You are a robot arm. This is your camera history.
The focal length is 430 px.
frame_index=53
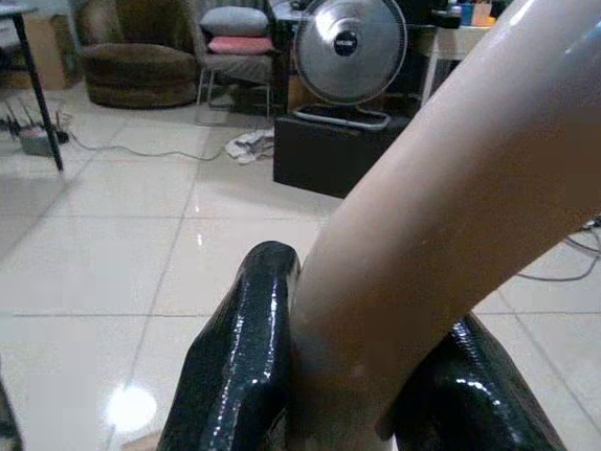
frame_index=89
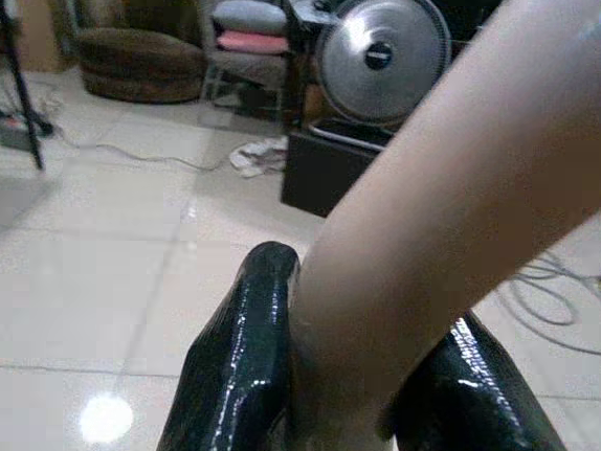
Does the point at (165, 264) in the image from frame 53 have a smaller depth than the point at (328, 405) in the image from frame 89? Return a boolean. false
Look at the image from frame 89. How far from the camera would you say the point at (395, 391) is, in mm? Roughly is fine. 63 millimetres
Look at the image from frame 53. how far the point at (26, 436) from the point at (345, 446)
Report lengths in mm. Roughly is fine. 981 millimetres
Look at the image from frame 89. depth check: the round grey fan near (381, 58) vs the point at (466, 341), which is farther the round grey fan near (381, 58)
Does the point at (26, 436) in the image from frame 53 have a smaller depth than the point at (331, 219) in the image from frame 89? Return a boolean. false
